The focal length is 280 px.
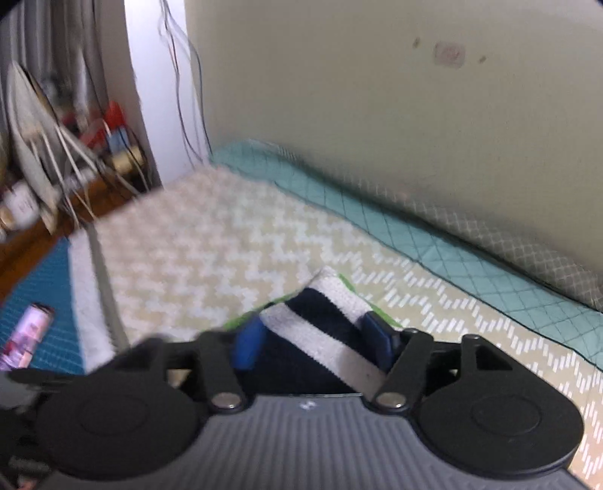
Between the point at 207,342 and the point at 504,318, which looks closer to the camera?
the point at 207,342

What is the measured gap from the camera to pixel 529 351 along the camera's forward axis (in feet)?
0.528

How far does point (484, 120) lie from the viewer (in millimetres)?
225

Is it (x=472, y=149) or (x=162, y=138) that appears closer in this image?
(x=472, y=149)

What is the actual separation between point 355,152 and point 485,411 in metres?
0.371

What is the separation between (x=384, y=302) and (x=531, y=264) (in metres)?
0.163

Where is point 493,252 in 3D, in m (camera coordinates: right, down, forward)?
(0.191, 0.004, 0.245)

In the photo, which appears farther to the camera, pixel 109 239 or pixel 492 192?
pixel 109 239

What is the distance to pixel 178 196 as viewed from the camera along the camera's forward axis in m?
0.453

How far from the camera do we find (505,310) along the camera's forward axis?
0.650 ft

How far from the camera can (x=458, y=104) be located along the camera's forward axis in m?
0.236

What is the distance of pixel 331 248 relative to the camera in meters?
0.295

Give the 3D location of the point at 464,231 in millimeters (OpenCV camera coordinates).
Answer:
(168, -18, 270)

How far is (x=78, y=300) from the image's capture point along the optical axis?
261mm

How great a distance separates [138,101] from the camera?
511 millimetres

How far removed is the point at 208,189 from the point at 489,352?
1.525ft

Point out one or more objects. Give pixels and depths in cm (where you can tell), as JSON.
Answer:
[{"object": "mat", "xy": [226, 241], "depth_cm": 33.0}, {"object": "small pink tube", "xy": [28, 336]}, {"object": "striped sock", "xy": [324, 339]}]

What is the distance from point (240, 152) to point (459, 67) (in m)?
0.429
